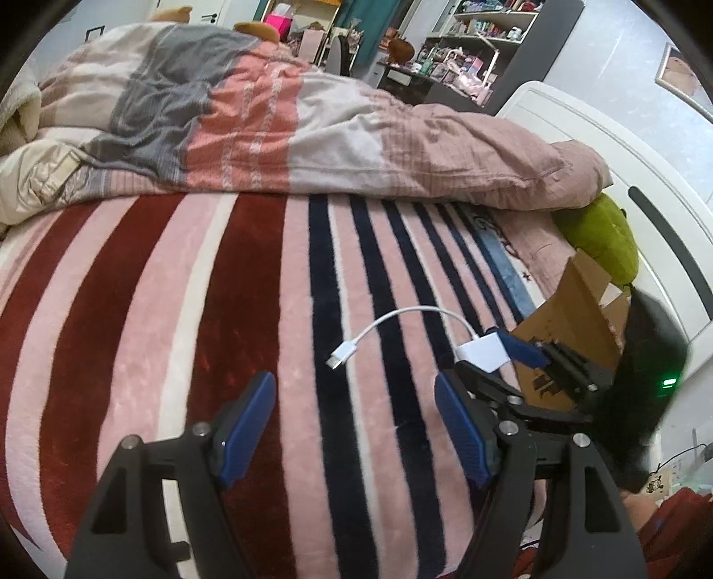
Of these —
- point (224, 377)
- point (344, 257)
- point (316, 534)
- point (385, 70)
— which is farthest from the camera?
point (385, 70)

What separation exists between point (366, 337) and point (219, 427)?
0.689ft

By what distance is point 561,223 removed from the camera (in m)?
0.623

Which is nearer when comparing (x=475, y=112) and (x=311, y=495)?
(x=311, y=495)

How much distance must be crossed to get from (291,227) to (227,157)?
146 mm

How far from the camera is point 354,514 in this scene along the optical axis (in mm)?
164

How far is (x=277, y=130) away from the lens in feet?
1.096

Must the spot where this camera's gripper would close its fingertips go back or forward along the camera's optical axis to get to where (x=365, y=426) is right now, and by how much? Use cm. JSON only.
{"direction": "forward", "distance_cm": 8.8}

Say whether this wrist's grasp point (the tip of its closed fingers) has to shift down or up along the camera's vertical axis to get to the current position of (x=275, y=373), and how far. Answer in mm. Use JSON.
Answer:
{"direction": "down", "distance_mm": 25}

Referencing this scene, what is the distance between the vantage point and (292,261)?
0.305m

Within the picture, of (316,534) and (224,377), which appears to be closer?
(316,534)

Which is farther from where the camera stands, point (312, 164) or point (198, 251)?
point (312, 164)

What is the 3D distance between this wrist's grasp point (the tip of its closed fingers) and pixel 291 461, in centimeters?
10.8

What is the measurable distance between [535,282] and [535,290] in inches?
1.34

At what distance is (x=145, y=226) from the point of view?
0.250 m

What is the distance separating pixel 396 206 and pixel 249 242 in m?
0.300

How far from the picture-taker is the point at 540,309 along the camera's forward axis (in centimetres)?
31.0

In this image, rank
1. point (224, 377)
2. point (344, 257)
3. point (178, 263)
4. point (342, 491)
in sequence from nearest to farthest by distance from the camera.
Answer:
point (342, 491) → point (224, 377) → point (178, 263) → point (344, 257)

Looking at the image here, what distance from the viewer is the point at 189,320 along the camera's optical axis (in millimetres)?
212

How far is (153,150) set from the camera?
261mm

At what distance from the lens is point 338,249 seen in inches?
13.72

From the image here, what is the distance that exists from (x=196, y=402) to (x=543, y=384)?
1.238 ft

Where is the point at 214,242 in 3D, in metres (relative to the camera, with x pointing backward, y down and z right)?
(-0.278, -0.068, -0.161)

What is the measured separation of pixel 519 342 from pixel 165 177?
18.28 inches

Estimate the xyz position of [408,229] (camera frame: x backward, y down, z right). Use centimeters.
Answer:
(-45.0, -12.4, 9.2)

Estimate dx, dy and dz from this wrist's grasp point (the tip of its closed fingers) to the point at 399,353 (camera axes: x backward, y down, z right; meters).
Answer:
(-0.151, 0.020, 0.047)

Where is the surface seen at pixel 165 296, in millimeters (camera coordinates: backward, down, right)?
(-213, -5, -180)
